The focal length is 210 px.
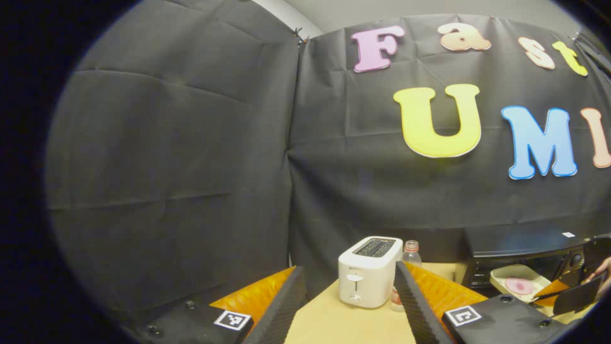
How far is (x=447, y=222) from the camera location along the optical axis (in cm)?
59.4

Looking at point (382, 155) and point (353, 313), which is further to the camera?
point (382, 155)

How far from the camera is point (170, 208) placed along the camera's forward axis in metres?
0.53

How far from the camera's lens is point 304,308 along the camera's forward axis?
1.543 feet

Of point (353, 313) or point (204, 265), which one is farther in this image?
point (204, 265)

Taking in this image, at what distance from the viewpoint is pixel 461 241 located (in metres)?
0.45

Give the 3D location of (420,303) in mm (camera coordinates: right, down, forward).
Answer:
(54, 76, 70)

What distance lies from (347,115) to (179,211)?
81.1 centimetres

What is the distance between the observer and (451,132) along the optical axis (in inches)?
24.30

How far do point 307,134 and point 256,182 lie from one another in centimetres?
35.5

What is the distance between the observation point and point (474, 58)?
0.55 metres

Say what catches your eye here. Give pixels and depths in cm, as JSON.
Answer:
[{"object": "toaster", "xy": [369, 271], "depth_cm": 41.3}]

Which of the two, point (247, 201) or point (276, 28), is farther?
point (276, 28)

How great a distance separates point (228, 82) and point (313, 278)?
3.720 feet

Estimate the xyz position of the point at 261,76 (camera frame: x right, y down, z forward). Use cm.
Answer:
(-23.1, -51.7, 87.1)

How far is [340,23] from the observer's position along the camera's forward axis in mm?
2049

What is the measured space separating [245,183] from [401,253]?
1.992 feet
